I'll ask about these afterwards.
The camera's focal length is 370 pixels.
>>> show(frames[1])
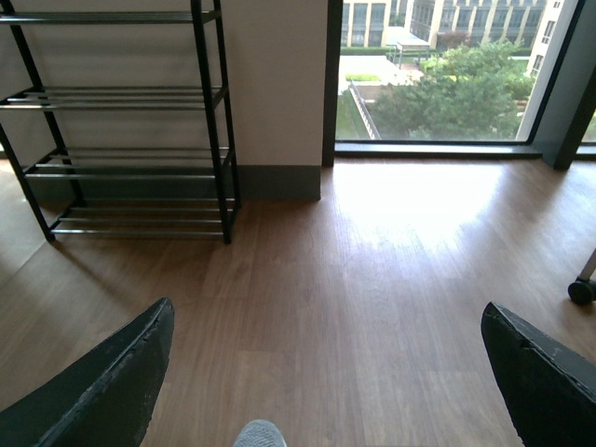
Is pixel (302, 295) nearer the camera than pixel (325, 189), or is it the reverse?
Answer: Pixel (302, 295) is nearer the lens.
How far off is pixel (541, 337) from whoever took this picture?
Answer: Estimated at 8.1 cm.
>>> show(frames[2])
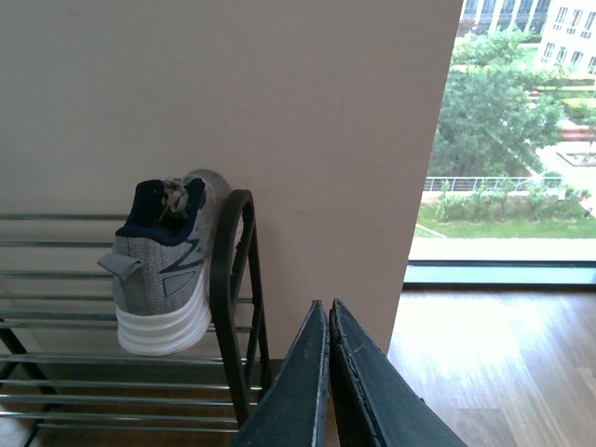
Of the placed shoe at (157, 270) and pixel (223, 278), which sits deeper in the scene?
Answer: Pixel (223, 278) is farther.
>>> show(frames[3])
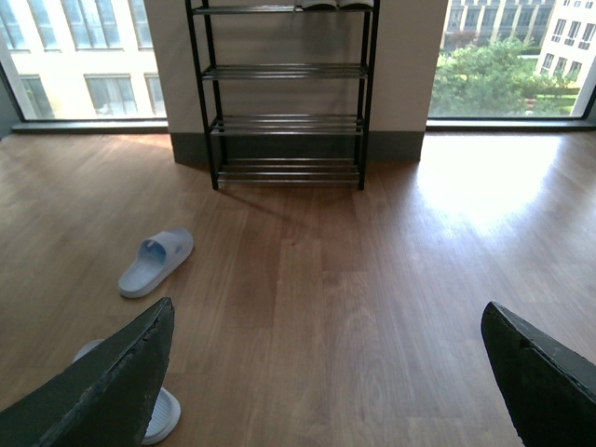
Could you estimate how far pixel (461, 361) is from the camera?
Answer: Estimated at 67.1 cm.
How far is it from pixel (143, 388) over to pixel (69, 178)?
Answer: 146.2 cm or so.
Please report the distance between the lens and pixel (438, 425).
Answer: I'd say 57.6 cm.
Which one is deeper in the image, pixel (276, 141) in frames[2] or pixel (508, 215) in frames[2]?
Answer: Probably pixel (508, 215) in frames[2].
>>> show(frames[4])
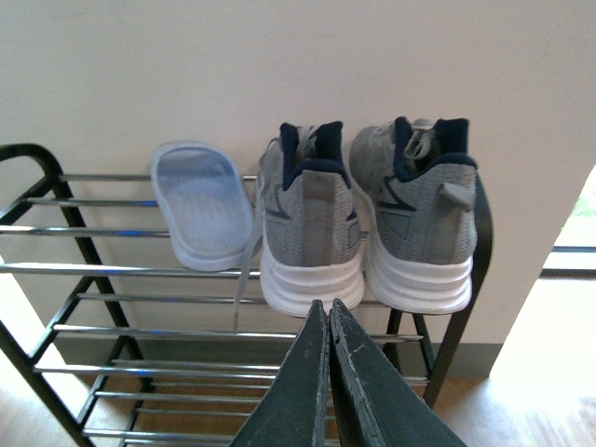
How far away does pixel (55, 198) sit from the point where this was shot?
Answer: Its depth is about 48.6 cm.
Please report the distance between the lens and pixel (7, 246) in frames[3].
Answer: Somewhere near 97.0 cm.
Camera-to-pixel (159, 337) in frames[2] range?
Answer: Maybe 29.8 cm.
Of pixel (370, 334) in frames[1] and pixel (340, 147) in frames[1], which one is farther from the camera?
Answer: Pixel (340, 147) in frames[1] is the more distant one.
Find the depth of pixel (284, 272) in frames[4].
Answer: Around 25.2 cm.
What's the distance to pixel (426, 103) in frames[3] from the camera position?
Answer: 125.5 cm from the camera.
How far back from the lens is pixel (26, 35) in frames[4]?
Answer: Roughly 40.6 cm from the viewpoint.
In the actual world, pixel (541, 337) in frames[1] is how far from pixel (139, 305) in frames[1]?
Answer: That's roughly 83.4 cm.
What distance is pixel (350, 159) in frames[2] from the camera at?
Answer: 47.9 cm, roughly.
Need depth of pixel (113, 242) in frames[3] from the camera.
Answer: Looks like 98.2 cm.
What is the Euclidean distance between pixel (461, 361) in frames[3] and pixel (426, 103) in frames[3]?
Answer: The distance is about 89.7 cm.
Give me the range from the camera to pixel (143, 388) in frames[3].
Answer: About 8.2 cm from the camera.
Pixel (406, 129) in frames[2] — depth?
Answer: About 45.5 cm from the camera.
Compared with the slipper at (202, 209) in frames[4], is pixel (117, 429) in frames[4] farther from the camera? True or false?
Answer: true
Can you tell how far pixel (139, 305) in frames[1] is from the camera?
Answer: About 80.0 cm from the camera.
